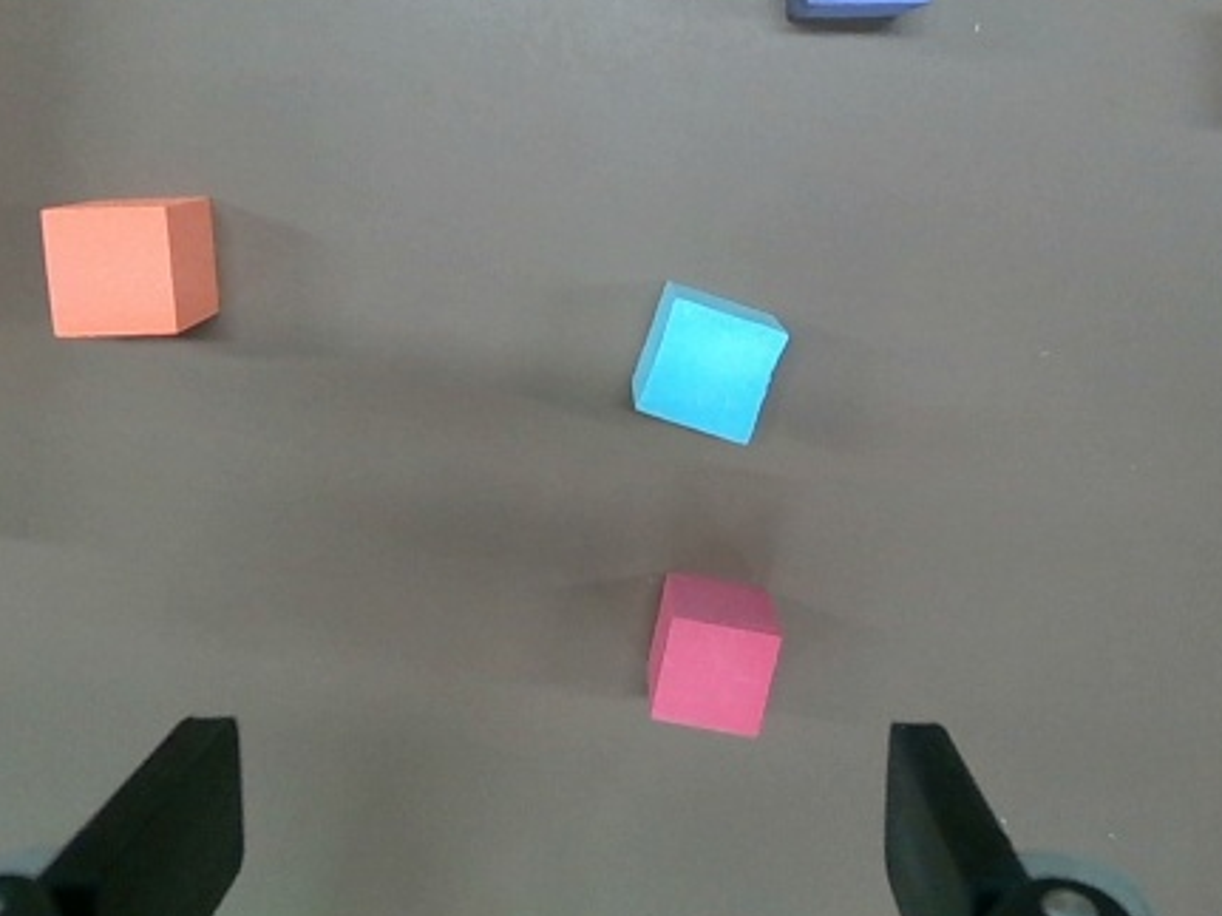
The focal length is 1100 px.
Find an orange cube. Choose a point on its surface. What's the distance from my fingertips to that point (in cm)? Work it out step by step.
Where the fingertips would meet: pixel (569, 748), depth ≈ 16.4 cm
Orange cube: pixel (129, 262), depth ≈ 52.4 cm
Forward = object depth - fingertip depth = 52.4 - 16.4 = 36.0 cm
Right of the fingertips ≈ -23.3 cm
Down from the fingertips ≈ -9.6 cm
Distance = sqrt(forward^2 + right^2 + down^2) = sqrt(36.0^2 + (-23.3)^2 + (-9.6)^2) = 43.9 cm
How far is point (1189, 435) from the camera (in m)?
0.612
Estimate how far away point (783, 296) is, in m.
0.595
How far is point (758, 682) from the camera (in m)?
0.572
